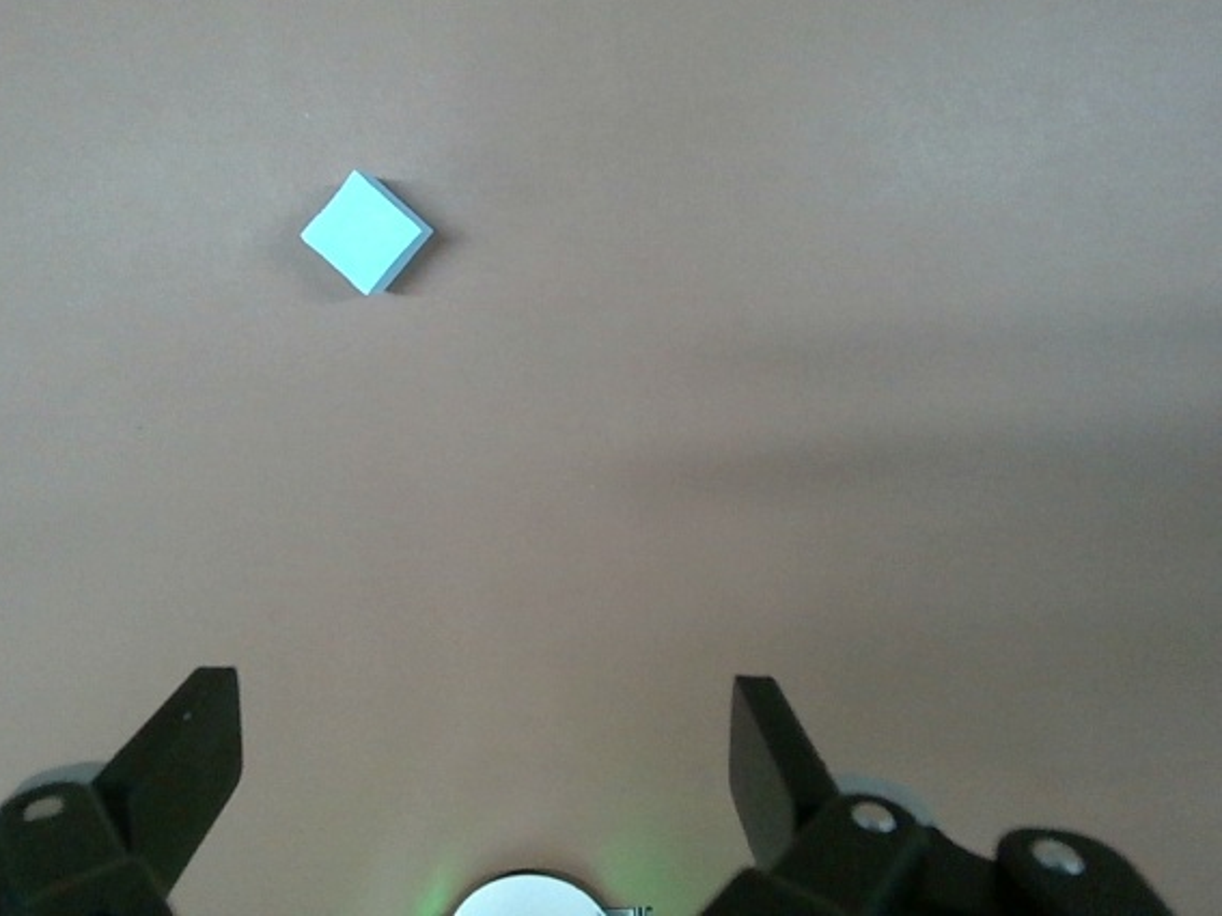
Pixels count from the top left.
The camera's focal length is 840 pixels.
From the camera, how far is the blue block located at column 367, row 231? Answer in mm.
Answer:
563mm
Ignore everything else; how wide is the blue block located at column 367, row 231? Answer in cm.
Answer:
6.5cm
